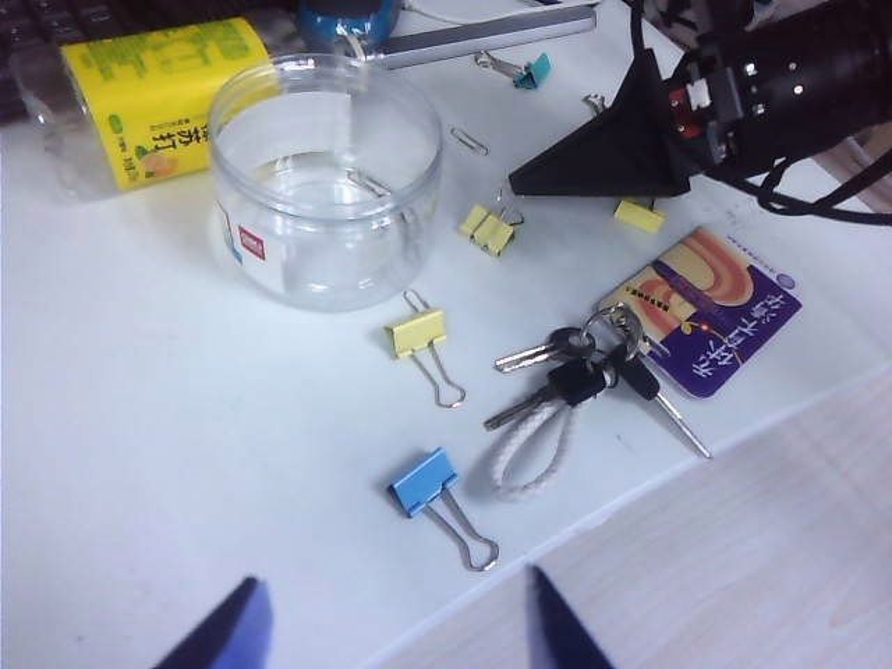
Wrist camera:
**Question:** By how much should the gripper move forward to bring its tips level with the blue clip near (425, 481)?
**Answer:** 4.9 inches

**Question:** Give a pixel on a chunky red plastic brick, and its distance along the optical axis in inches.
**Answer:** This image doesn't seem to have a chunky red plastic brick in it.

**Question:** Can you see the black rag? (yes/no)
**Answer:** no

